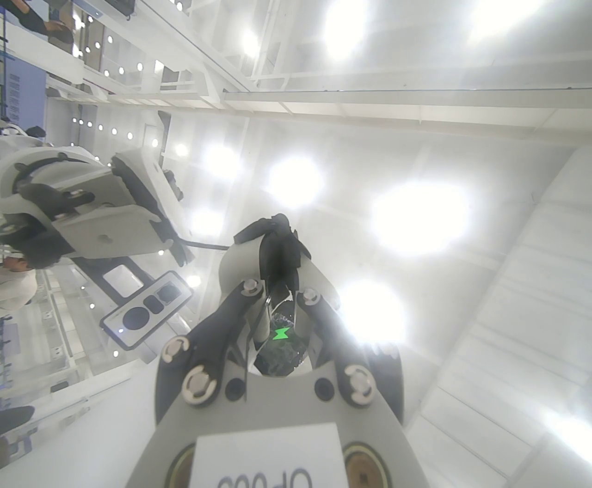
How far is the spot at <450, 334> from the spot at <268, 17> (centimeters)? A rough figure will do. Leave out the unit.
483
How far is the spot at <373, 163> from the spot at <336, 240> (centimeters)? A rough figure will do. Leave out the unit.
102
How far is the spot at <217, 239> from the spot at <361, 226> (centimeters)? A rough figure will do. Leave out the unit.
261
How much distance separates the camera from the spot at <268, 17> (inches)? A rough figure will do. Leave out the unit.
123
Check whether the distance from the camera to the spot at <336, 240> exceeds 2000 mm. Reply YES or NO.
YES
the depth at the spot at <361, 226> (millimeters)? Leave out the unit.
2516
